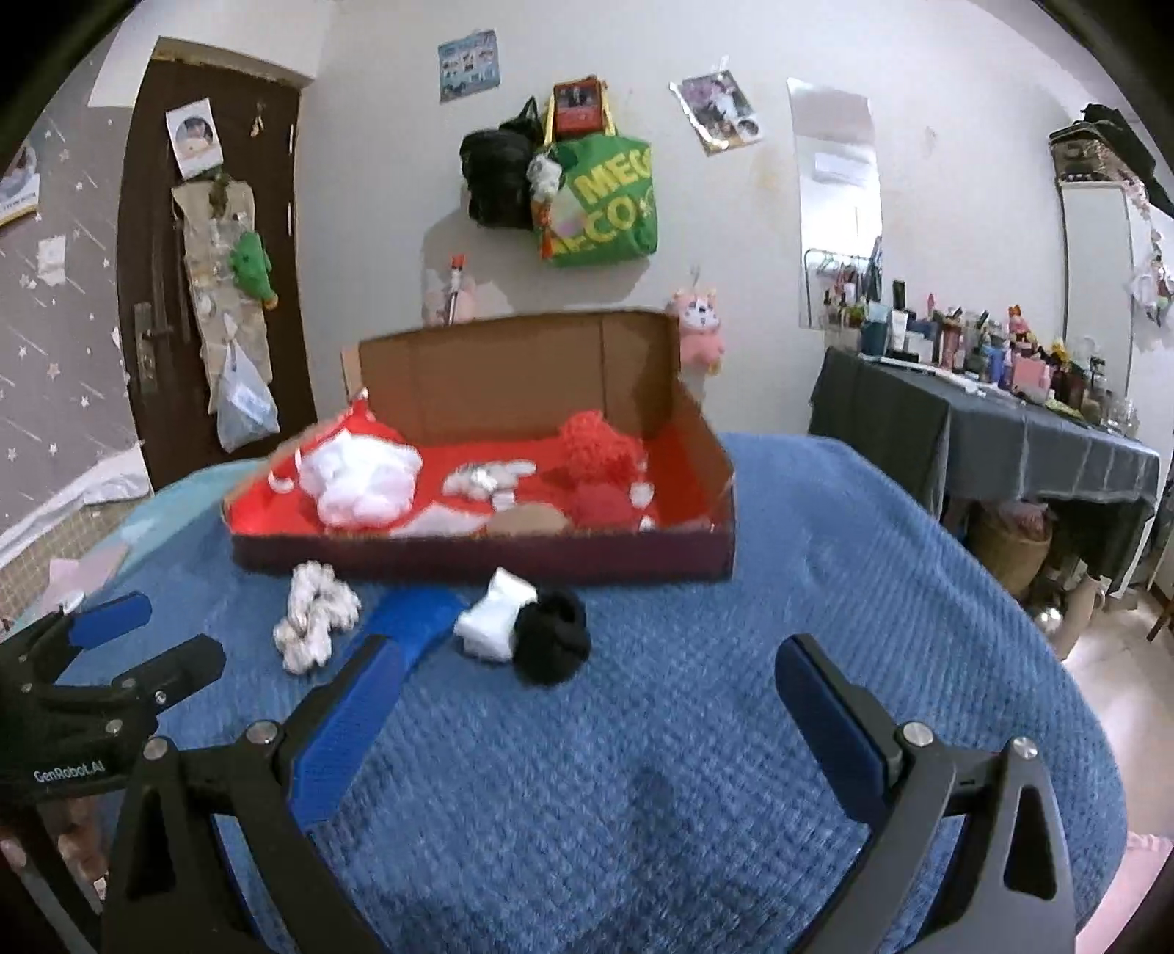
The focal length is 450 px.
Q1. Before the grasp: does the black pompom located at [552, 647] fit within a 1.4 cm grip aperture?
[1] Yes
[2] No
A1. 2

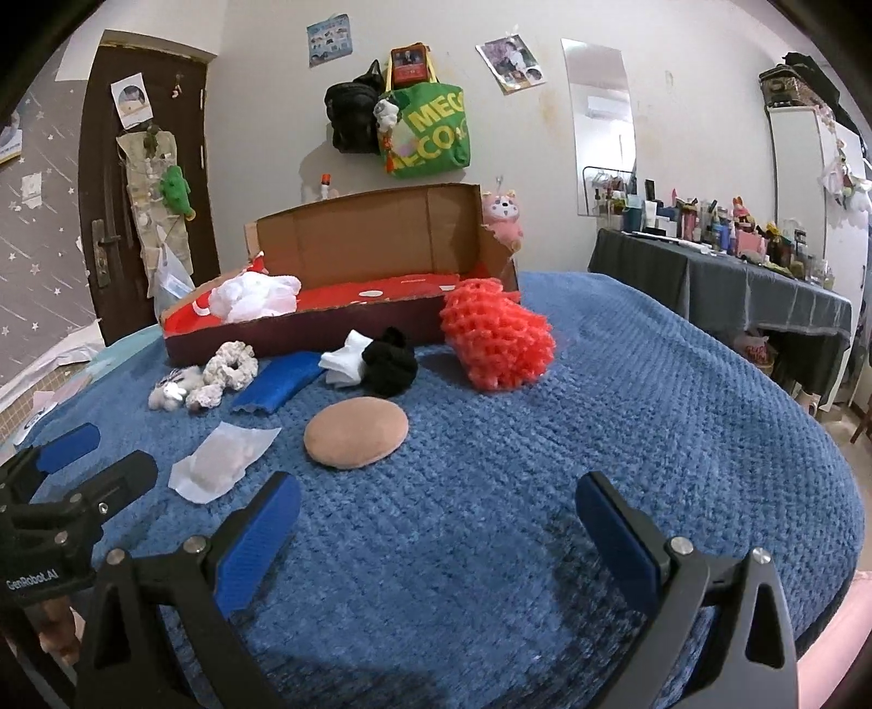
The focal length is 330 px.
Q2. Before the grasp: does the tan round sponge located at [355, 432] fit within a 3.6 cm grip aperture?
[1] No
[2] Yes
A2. 1

